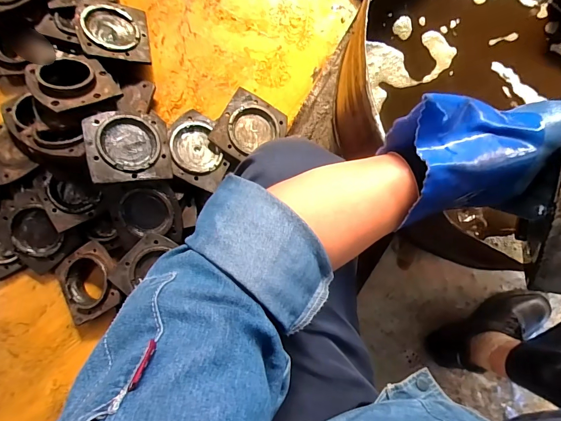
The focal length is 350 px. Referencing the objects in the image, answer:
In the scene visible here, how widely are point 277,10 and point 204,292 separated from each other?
0.919 metres

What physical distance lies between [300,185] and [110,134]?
0.653 m

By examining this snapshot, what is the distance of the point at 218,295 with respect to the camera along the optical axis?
20.5 cm

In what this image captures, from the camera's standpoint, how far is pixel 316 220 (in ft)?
0.839

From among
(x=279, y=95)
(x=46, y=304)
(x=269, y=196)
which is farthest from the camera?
(x=46, y=304)

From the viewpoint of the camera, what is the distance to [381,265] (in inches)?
31.86

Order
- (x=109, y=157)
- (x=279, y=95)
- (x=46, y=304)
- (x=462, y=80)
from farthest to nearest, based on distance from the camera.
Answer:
(x=46, y=304), (x=279, y=95), (x=109, y=157), (x=462, y=80)

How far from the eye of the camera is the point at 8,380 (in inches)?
42.65

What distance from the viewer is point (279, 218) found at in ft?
0.801

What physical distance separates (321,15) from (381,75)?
0.468 meters

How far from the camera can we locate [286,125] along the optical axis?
87.5 centimetres

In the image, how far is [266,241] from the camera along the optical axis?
234 millimetres

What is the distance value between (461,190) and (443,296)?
62.4 centimetres

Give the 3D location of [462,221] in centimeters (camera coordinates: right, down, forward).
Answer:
(27.5, 1.7, 53.0)

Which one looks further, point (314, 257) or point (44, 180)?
point (44, 180)

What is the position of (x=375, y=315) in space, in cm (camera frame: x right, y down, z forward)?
(22.2, 24.6, 80.6)

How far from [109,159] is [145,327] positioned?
2.210ft

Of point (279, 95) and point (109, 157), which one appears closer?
point (109, 157)

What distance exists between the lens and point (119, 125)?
78.5 centimetres

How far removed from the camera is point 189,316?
0.601 ft

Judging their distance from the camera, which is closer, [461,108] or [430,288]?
[461,108]

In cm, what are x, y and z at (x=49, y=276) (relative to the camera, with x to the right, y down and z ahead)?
(-67.8, 19.3, 102.0)

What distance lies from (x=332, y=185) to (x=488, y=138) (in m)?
0.131
